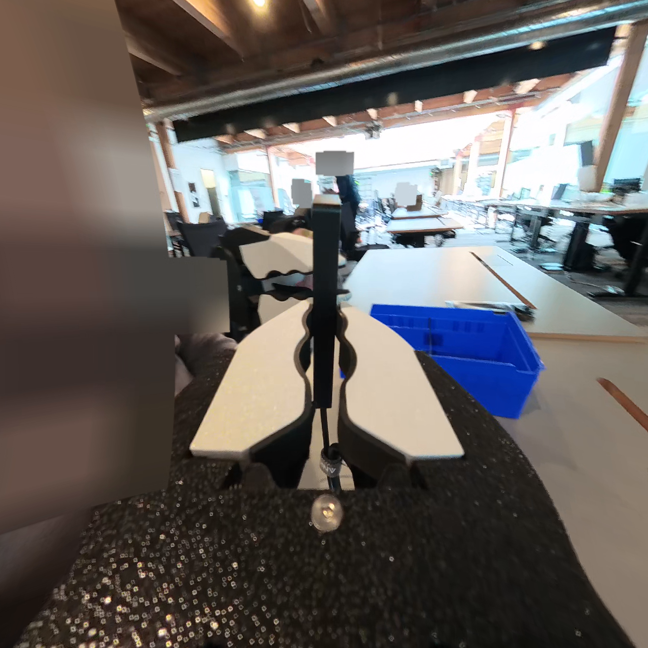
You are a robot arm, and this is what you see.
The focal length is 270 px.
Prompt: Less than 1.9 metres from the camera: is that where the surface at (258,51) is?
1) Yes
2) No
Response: 2

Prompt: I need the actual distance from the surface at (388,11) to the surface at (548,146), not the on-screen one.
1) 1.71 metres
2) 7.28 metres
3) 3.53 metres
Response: 3

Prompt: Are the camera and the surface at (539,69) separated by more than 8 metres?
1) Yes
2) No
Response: 2

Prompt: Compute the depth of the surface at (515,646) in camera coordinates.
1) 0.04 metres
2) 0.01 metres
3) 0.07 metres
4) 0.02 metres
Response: 1

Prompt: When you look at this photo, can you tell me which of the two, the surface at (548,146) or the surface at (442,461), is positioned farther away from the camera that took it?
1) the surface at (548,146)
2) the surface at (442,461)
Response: 1

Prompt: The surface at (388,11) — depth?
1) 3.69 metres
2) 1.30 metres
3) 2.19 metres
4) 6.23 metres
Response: 1

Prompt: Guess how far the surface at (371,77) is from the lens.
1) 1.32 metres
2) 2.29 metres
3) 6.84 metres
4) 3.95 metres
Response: 4

